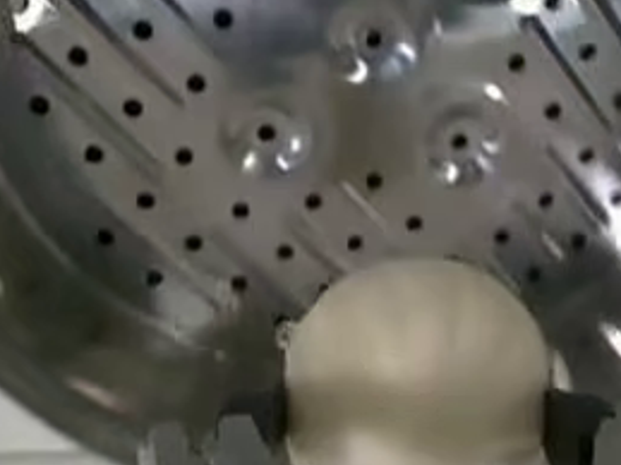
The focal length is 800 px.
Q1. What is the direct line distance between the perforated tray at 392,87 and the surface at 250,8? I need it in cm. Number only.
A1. 5.6

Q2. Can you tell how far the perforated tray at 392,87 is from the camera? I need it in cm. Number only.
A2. 28.4

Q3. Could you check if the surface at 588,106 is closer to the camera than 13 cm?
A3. no

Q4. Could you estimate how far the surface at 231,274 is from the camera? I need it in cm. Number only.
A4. 31.7

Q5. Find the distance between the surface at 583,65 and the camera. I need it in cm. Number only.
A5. 28.2

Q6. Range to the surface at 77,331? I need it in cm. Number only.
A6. 28.3

